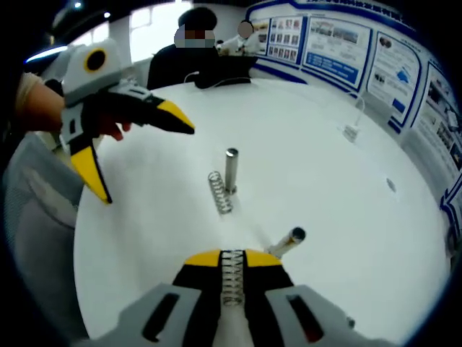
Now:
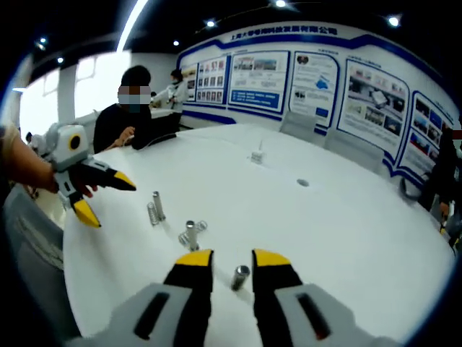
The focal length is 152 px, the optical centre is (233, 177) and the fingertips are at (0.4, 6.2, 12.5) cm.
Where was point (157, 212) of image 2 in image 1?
[226, 182]
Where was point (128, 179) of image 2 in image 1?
[181, 115]
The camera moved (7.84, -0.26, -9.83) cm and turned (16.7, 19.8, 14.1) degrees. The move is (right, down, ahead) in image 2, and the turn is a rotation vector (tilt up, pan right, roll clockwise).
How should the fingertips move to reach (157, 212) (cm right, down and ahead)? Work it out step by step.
Same point in image 1: (226, 182)
Lens distortion: too large to triangulate
Depth by eye ≈ 24.0 cm
Right of the camera ≈ -13.5 cm
Down from the camera ≈ 6.0 cm
Offset = (right, down, depth) - fingertips = (-13.5, 6.0, 24.0) - (0.4, 6.2, 12.5) = (-13.9, -0.2, 11.5) cm
If I closed now, would that point be between the fingertips? no
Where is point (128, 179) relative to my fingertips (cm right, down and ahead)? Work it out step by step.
Same point in image 1: (181, 115)
Lens distortion: too large to triangulate
Depth by eye ≈ 21.3 cm
Right of the camera ≈ -18.0 cm
Down from the camera ≈ 0.3 cm
Offset = (right, down, depth) - fingertips = (-18.0, 0.3, 21.3) - (0.4, 6.2, 12.5) = (-18.4, -5.9, 8.8) cm
If I closed now, would that point be between the fingertips? no
